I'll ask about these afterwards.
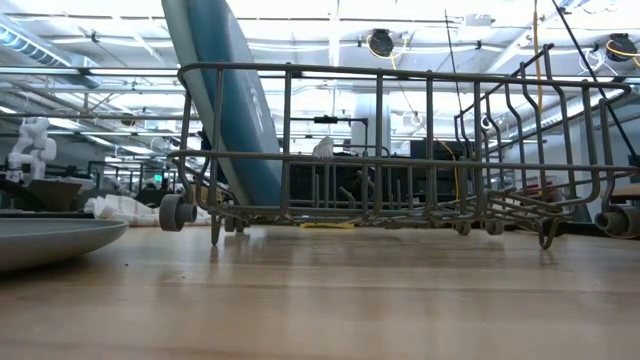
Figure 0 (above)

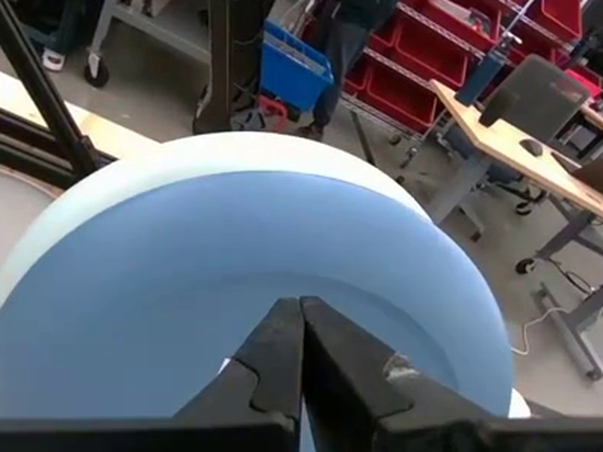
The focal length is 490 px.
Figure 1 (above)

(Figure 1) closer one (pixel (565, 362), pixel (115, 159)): Pixel (115, 159).
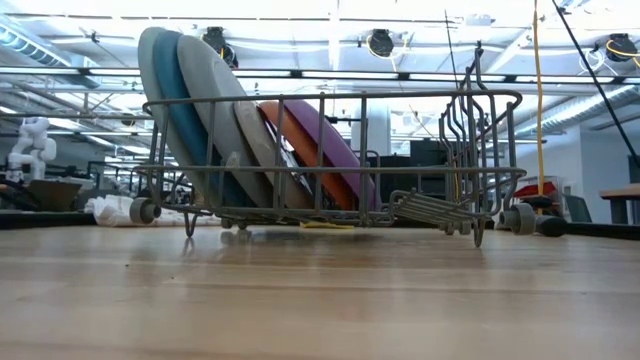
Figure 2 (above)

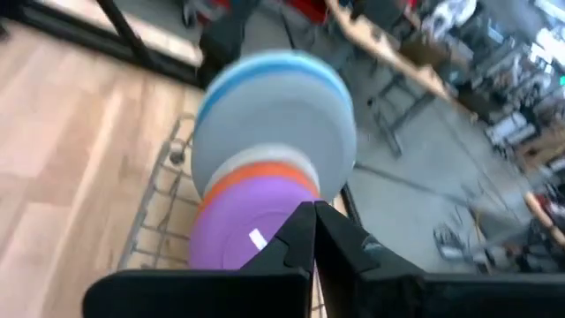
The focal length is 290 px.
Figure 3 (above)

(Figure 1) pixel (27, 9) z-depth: 2.27m.
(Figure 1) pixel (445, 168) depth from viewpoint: 3.90m.
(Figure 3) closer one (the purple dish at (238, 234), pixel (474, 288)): Pixel (474, 288).
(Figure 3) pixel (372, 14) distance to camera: 3.07m.
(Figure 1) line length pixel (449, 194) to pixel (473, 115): 0.38m.
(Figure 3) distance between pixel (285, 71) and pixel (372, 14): 3.20m.
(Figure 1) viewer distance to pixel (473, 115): 2.31m.
